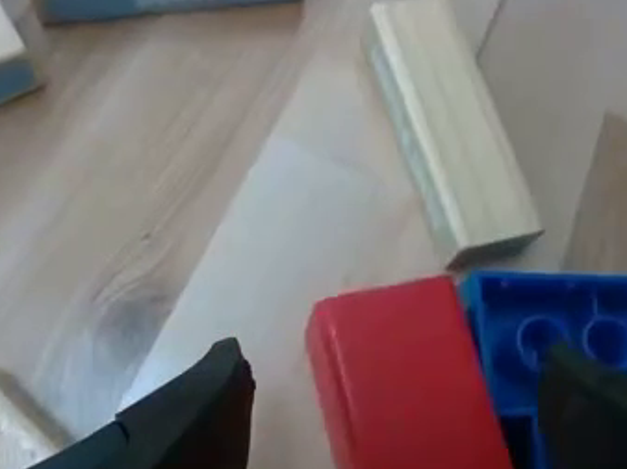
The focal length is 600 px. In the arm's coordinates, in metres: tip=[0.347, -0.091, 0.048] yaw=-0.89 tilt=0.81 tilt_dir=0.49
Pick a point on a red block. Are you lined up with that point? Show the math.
Red block: pixel (422, 429)
Spot straight below the gripper: (382, 382)
Gap right in the image ≈ 0.007 m
Gap up in the image ≈ -0.008 m
Image right, in the arm's axes = (cos(yaw), sin(yaw)) = (cos(-0.89), sin(-0.89)) = (0.629, -0.777)
Image up, in the arm's axes = (-sin(yaw), cos(yaw)) = (0.777, 0.629)
Move = gap right * image right + gap up * image up = 0.007 * (0.629, -0.777) + (-0.008) * (0.777, 0.629) = (-0.002, -0.010) m
Target = tip + move = (0.347, -0.091) + (-0.002, -0.010) = (0.345, -0.101) m
Distance to move = sqrt((-0.002)^2 + (-0.010)^2) = 0.010 m
Lined up (within 0.02 m)? 0.010 < 0.02, so yes
